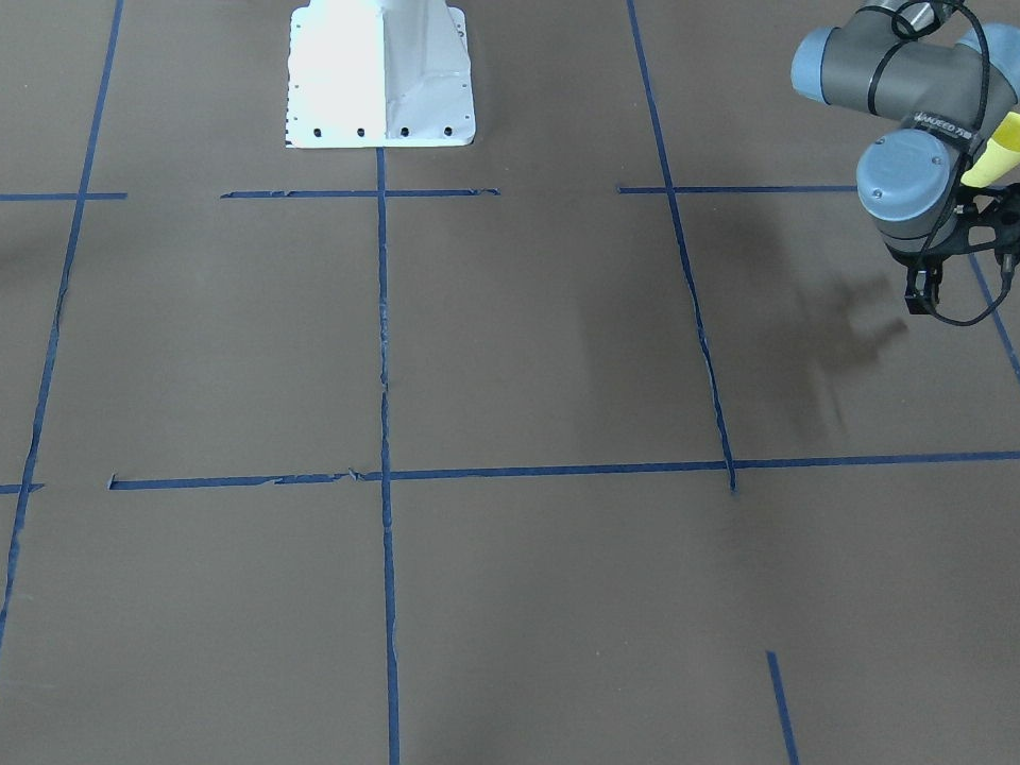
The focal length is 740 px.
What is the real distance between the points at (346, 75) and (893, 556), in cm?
91.3
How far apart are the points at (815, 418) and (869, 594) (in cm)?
20.7
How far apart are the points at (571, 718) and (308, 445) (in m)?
0.403
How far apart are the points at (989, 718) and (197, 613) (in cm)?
82.3
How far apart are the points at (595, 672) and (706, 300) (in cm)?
48.9
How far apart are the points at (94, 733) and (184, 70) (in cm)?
87.3
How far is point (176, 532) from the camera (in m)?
0.802
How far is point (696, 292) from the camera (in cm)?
95.9
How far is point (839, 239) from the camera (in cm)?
100.6
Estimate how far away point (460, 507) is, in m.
0.823
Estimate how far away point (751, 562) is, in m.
0.812
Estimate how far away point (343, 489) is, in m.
0.826
